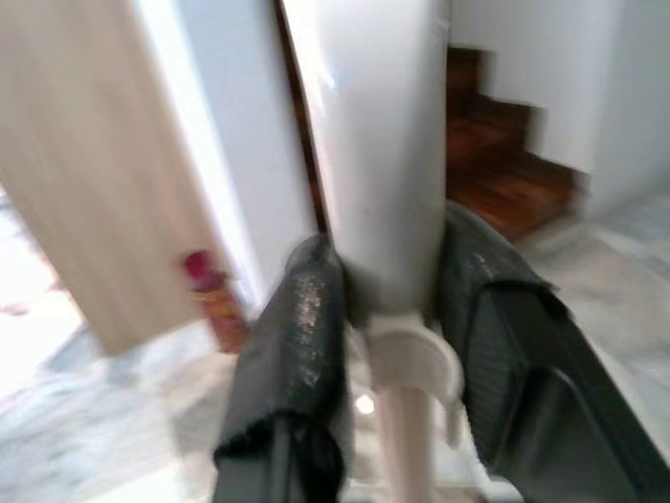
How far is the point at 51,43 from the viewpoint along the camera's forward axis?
88.7cm

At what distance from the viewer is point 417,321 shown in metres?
0.077

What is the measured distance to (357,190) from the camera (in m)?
0.070

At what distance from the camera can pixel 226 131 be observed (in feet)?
2.500

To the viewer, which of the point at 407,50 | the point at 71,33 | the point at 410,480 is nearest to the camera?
the point at 407,50

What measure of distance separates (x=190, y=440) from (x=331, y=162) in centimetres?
107.2

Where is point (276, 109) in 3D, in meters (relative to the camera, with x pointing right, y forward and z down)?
(-0.109, 0.783, -0.252)

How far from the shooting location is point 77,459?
97.8cm

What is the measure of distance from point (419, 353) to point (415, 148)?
35 mm

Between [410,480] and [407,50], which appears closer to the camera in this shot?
[407,50]

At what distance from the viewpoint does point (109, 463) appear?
0.958m

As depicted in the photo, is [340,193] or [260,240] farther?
[260,240]

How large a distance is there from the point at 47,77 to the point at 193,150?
1.061 feet

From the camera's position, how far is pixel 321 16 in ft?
0.204

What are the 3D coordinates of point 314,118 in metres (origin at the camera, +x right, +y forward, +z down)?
(-0.004, 0.071, -0.021)

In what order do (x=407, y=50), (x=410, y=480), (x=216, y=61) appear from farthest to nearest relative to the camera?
(x=216, y=61), (x=410, y=480), (x=407, y=50)

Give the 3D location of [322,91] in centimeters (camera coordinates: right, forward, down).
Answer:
(-0.2, 6.6, -2.4)

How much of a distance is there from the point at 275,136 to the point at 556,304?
77.9 centimetres

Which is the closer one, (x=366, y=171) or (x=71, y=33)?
(x=366, y=171)

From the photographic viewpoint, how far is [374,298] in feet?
0.256

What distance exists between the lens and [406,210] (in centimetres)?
7.1

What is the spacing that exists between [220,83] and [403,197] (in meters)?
0.733

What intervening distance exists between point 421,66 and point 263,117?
29.97 inches
